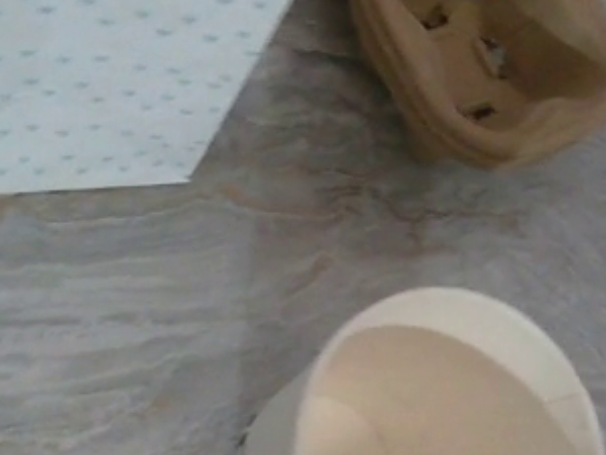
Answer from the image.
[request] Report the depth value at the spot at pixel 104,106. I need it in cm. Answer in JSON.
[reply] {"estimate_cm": 25.2}
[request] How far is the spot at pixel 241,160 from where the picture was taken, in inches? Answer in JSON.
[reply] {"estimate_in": 12.7}
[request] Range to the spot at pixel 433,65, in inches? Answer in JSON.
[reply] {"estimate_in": 11.7}
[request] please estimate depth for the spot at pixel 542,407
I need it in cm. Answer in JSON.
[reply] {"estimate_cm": 21.9}
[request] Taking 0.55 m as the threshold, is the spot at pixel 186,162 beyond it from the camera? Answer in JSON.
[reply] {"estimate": false}
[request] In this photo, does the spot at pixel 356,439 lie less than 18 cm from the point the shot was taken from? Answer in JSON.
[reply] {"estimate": false}
